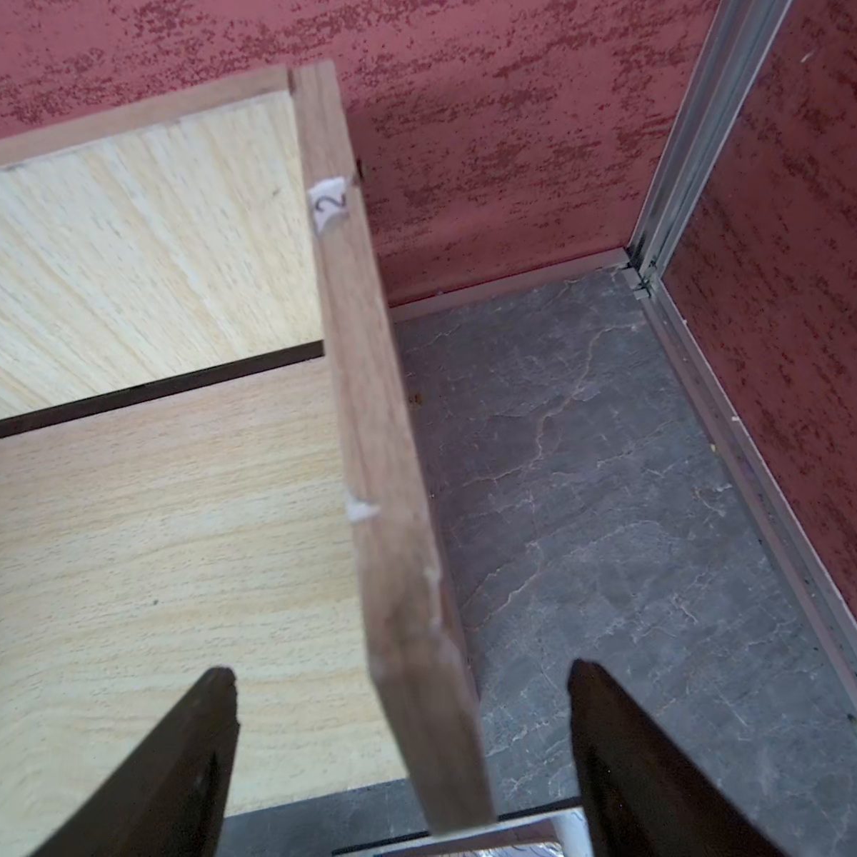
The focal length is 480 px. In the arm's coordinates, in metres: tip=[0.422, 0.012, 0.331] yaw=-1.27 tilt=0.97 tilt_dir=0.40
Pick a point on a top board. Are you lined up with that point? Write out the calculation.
Top board: pixel (88, 257)
Where the gripper would land if it went straight down: (400, 692)
Gap right in the image ≈ -0.089 m
Gap up in the image ≈ 0.104 m
Image right, in the arm's axes = (cos(yaw), sin(yaw)) = (cos(-1.27), sin(-1.27)) = (0.296, -0.955)
Image up, in the arm's axes = (-sin(yaw), cos(yaw)) = (0.955, 0.296)
Move = gap right × image right + gap up × image up = -0.089 × (0.296, -0.955) + 0.104 × (0.955, 0.296) = (0.073, 0.116) m
Goal = tip + move = (0.422, 0.012) + (0.073, 0.116) = (0.495, 0.128) m
Distance to move = √(0.073² + 0.116²) = 0.137 m
Lined up (within 0.02 m)? 0.137 ≥ 0.02, so no
